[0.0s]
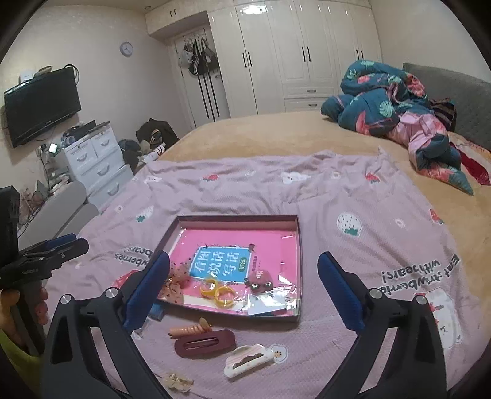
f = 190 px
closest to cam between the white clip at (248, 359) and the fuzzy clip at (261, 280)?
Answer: The white clip.
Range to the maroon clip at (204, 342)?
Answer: About 22.4 centimetres.
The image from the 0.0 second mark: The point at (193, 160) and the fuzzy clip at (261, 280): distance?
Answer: About 73.5 centimetres.
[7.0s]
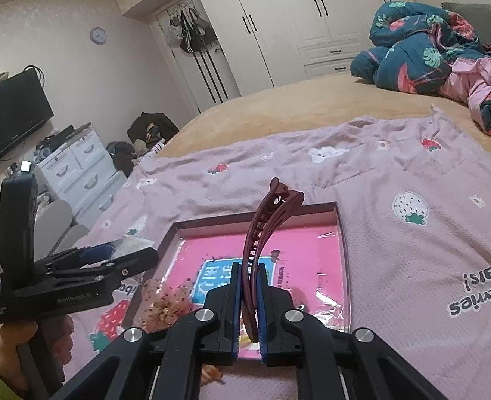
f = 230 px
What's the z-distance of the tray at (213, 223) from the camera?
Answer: About 40.8 centimetres.
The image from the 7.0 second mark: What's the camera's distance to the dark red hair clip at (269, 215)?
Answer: About 13.8 centimetres.
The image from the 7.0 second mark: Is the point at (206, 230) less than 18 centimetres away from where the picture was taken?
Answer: No.
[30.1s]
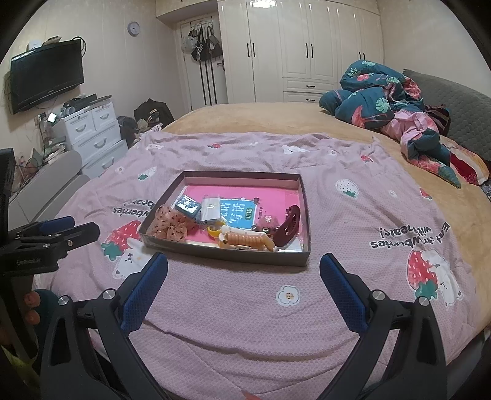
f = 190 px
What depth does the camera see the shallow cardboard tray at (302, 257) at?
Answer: About 26.5 centimetres.
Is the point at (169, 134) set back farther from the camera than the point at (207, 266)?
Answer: Yes.
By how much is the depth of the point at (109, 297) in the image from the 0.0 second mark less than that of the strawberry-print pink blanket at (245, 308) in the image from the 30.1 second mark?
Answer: 17.0 centimetres.
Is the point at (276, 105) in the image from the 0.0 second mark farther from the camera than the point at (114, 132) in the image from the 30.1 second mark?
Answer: Yes.
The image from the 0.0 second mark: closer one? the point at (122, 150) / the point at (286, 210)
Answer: The point at (286, 210).
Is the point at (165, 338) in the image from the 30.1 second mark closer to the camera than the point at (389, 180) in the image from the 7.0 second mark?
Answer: Yes.
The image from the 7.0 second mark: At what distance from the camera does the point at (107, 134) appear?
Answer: About 186.1 centimetres.
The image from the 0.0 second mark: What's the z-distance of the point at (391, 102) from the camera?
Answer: About 68.1 centimetres.
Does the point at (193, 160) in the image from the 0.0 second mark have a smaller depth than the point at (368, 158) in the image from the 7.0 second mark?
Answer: No.
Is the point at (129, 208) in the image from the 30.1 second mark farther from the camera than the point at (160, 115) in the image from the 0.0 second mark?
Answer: No.
